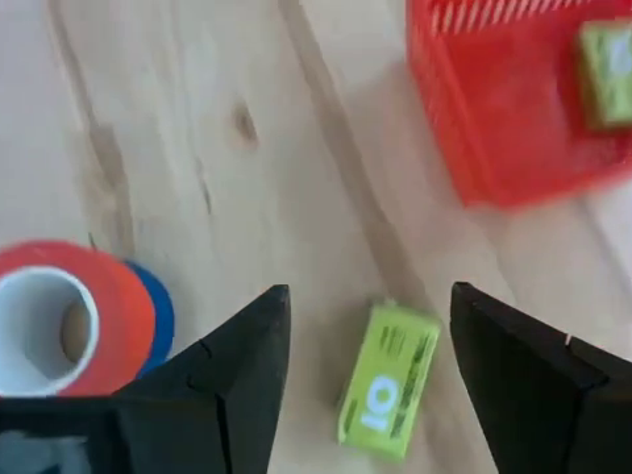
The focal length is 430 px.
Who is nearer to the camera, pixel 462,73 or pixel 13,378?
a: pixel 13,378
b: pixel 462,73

a

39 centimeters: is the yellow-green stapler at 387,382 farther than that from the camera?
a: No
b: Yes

a

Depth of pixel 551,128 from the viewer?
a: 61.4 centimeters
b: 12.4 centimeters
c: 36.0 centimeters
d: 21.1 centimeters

d

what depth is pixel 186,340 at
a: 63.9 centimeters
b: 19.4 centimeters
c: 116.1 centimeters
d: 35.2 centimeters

b

